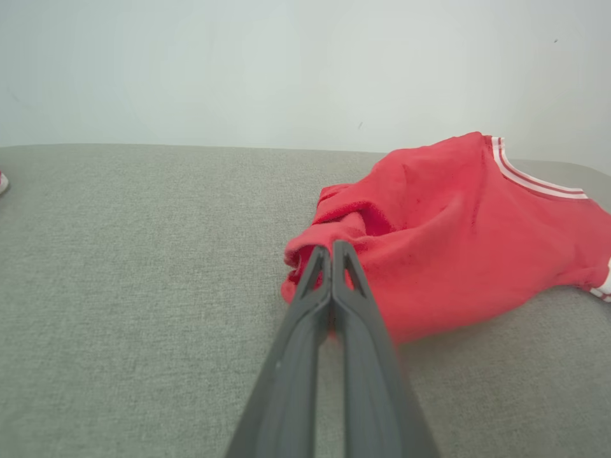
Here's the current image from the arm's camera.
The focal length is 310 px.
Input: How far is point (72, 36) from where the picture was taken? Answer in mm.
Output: 497 mm
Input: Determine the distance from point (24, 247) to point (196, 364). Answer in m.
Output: 0.174 m
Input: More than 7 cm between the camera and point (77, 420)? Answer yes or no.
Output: yes
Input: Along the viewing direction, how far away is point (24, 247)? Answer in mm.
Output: 236 mm
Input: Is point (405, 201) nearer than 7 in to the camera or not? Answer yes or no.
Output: no
